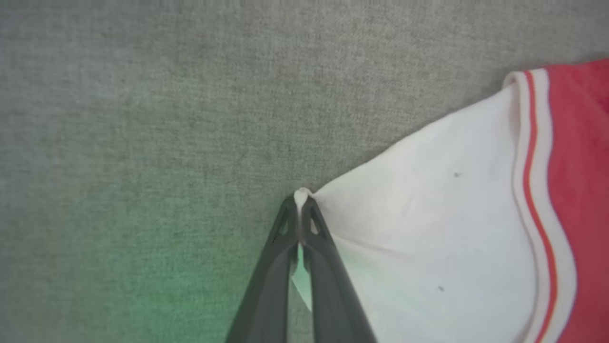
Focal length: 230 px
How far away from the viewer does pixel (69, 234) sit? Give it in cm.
About 7.7 centimetres
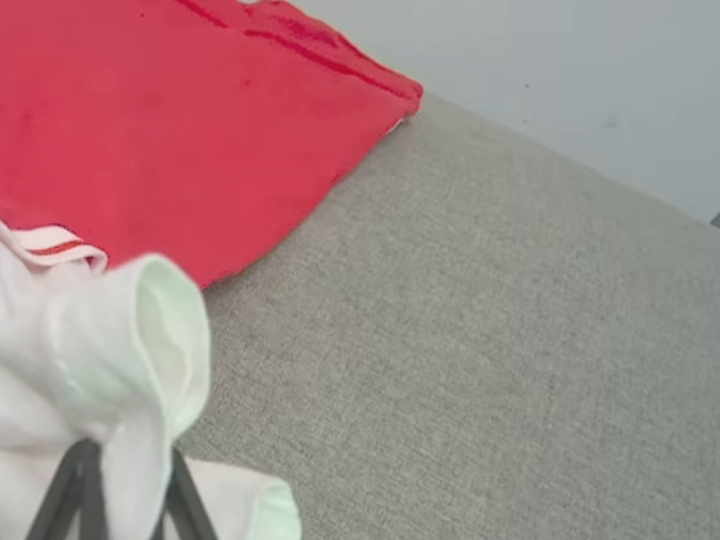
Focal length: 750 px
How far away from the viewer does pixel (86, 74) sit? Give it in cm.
About 30.6 centimetres
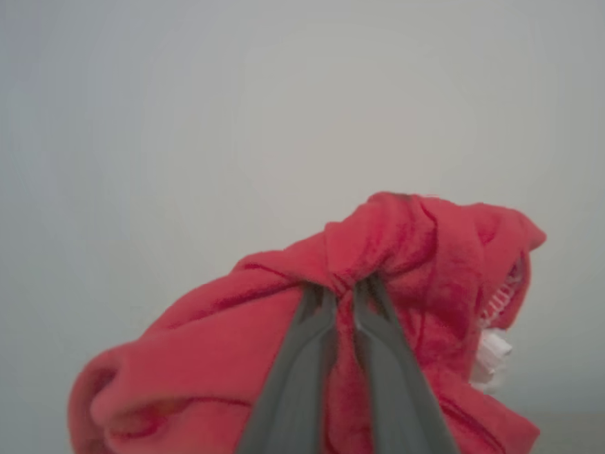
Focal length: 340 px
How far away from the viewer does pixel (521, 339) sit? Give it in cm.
About 59.5 centimetres
